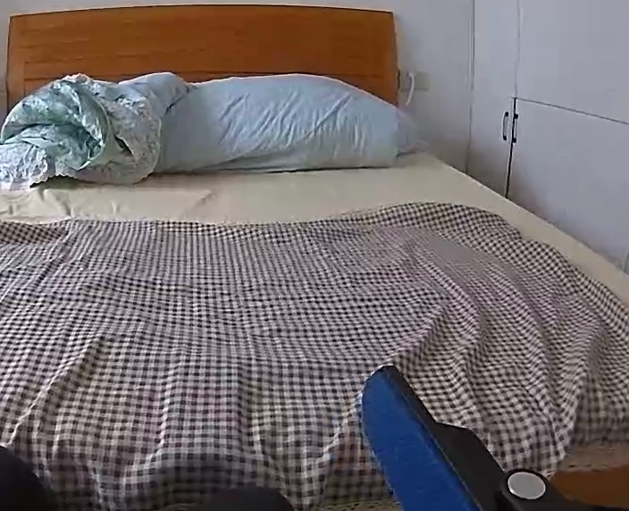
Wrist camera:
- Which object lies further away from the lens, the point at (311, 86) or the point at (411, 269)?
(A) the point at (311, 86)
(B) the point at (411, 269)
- A
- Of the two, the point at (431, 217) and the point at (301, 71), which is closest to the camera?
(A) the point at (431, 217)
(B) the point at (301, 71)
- A
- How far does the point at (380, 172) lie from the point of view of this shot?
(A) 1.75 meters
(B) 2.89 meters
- A
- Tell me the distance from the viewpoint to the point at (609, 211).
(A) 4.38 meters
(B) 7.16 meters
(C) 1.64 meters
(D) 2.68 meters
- C
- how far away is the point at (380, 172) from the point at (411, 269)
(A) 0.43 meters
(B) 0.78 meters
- B
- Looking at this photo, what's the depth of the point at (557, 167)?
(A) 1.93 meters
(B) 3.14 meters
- A
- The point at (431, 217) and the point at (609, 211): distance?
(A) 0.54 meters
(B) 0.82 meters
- B
